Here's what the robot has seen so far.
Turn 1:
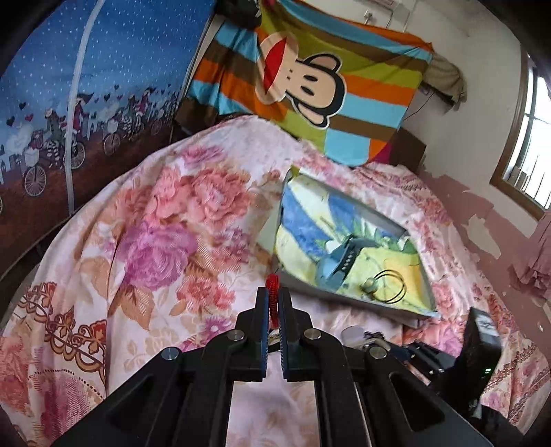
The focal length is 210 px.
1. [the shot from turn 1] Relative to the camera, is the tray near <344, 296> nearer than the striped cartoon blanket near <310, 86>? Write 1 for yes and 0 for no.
1
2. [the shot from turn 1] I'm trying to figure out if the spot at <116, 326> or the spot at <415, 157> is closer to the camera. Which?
the spot at <116, 326>
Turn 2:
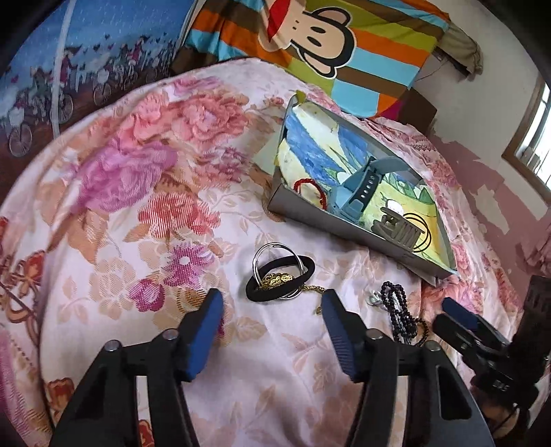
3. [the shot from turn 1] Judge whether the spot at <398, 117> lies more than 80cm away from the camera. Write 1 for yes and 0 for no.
1
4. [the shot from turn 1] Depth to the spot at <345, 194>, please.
about 43.2cm
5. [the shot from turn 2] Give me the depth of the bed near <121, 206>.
about 12.7cm
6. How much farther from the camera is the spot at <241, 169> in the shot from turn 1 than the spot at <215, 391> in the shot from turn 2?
29.6cm
